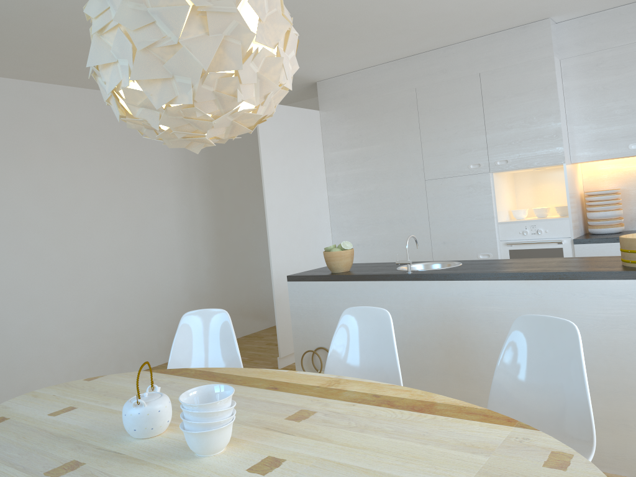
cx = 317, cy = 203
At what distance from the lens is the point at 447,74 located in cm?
485

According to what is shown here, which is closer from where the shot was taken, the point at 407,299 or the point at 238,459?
the point at 238,459

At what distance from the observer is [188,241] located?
19.3 feet

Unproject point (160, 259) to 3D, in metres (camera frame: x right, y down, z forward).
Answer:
(-1.60, 0.57, 5.58)

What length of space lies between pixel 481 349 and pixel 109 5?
2.42 meters

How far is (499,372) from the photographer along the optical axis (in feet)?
6.83

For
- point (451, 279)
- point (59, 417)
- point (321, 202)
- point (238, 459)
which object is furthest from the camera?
point (321, 202)

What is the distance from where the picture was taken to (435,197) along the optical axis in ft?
16.3

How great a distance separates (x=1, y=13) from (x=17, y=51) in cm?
72

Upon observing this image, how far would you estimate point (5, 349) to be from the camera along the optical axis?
4332 millimetres

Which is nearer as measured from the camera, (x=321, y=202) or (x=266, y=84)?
(x=266, y=84)

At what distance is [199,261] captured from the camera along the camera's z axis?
5.98 metres

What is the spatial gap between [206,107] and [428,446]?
1071mm

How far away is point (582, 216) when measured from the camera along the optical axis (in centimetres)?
466

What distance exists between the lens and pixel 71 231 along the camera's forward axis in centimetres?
485

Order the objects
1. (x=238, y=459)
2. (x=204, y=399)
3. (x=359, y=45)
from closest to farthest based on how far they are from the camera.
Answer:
(x=238, y=459), (x=204, y=399), (x=359, y=45)

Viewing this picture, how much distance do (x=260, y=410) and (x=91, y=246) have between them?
3.71m

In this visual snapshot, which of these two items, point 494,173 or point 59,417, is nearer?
point 59,417

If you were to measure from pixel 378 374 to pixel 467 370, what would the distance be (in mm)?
787

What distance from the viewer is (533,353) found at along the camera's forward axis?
2.01 metres

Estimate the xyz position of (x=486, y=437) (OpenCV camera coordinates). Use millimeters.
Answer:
(438, 607, 1429)

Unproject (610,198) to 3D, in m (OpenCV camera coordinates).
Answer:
(2.36, -0.04, 4.43)

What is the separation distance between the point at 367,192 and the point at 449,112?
1110mm
